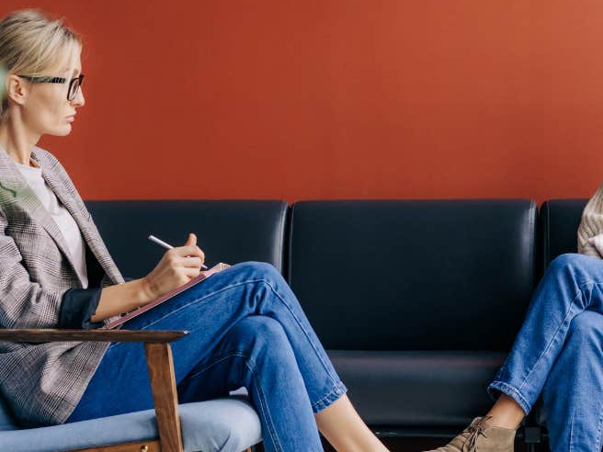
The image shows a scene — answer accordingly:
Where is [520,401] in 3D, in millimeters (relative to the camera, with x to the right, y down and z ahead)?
(522, 417, 2556)

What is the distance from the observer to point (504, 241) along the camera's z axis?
10.3 feet

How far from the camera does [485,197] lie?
335cm

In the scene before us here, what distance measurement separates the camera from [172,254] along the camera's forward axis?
2175 mm

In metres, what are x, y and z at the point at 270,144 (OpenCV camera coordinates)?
(-0.10, -0.26, 3.54)

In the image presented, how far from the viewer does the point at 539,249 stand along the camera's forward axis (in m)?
3.18

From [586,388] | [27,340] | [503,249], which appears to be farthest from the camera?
[503,249]

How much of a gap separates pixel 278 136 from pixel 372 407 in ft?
3.80

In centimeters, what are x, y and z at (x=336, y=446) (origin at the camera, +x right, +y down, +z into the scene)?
(8, 48, 234)

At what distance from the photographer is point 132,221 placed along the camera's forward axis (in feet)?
10.9

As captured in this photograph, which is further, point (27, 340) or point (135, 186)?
point (135, 186)

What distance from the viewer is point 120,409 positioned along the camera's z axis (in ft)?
7.22

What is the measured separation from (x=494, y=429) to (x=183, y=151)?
152 centimetres

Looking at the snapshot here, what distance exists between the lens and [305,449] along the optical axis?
7.02 feet

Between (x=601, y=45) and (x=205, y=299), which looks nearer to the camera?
(x=205, y=299)

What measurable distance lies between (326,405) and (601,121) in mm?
1523

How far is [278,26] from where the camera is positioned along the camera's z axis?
11.6 ft

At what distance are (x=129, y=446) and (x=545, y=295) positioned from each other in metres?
1.16

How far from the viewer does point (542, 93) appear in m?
3.36

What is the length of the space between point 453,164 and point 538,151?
266 millimetres

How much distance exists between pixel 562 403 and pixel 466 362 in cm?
28

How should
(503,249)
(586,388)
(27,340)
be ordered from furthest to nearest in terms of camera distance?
(503,249) → (586,388) → (27,340)
